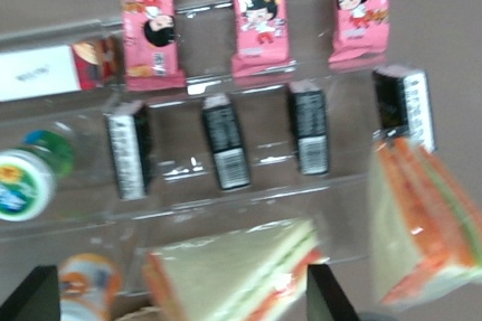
The sandwich, left of the hand or right of it?
Right
With 6.6 centimetres more along my pointing direction, would I still be short of the sandwich?
Yep
